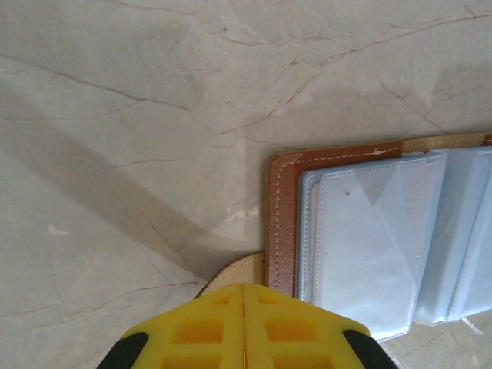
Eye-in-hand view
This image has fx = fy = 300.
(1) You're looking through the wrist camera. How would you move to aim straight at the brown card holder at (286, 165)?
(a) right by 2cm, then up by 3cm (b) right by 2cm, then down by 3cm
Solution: (a)
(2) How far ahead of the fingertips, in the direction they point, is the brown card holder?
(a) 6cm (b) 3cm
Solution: (b)
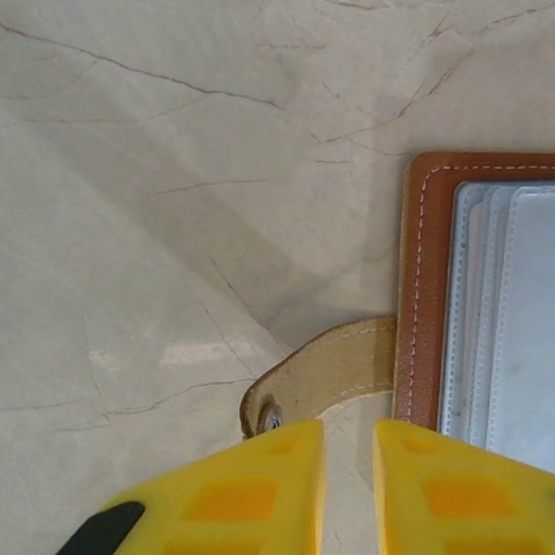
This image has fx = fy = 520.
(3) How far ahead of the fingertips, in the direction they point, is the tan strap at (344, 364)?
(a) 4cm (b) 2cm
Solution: (a)
